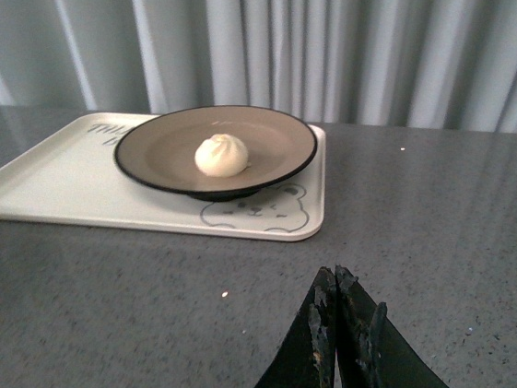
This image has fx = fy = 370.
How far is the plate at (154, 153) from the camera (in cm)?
40.3
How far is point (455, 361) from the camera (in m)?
0.253
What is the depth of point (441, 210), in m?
0.413
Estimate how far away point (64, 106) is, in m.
0.696
